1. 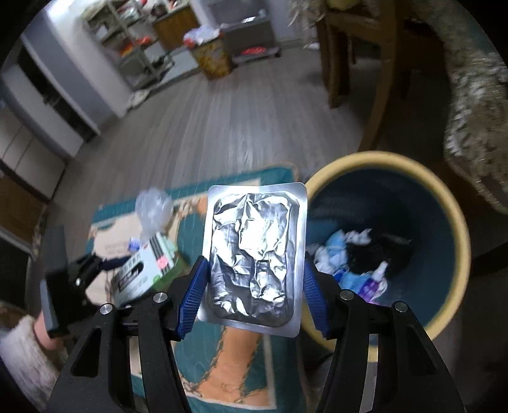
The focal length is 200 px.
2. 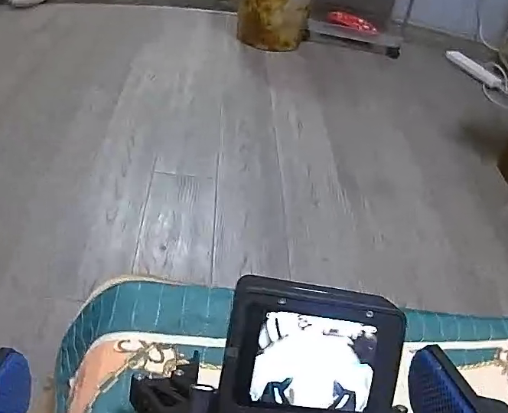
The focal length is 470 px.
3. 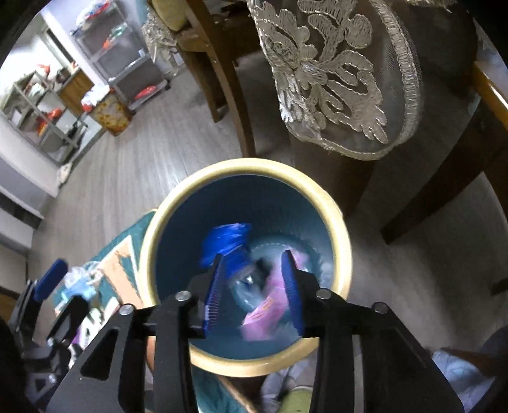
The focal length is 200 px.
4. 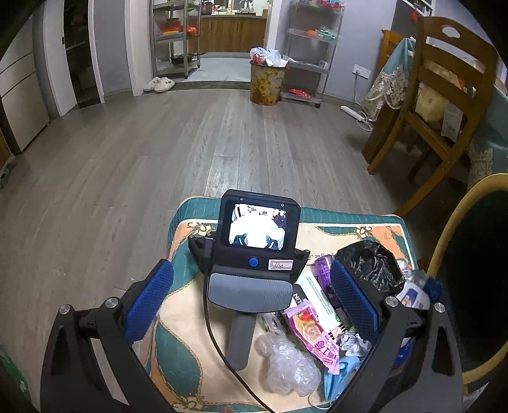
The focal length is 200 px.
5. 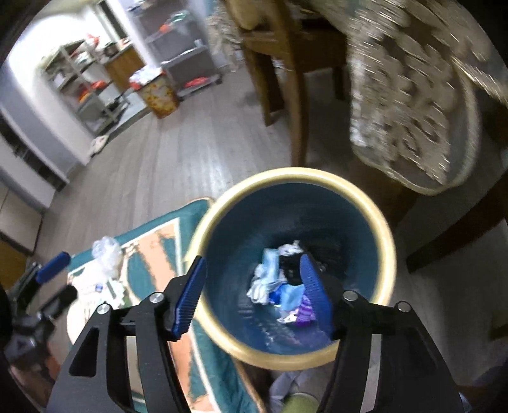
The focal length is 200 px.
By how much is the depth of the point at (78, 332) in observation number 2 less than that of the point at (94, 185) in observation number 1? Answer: 61.3 cm
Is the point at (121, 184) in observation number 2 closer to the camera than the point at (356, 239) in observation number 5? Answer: No
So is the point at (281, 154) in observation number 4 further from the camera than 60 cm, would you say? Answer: Yes
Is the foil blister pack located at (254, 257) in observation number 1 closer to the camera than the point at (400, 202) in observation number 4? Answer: Yes
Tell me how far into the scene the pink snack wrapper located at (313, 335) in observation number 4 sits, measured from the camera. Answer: Approx. 21.6 cm
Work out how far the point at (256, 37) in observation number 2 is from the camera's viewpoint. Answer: Approx. 130.1 cm
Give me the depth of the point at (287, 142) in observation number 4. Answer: Approx. 93.5 cm
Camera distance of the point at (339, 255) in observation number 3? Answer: Approx. 17.3 cm
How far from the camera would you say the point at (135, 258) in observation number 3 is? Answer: Approx. 27.0 cm
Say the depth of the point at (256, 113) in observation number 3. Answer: Approx. 67.9 cm
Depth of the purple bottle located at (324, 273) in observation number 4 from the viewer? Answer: Approx. 28.6 cm
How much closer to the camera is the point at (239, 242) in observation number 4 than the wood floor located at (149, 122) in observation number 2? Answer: 77.1 cm
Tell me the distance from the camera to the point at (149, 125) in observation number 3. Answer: Approx. 90.2 cm
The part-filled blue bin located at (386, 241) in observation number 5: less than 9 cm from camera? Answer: No
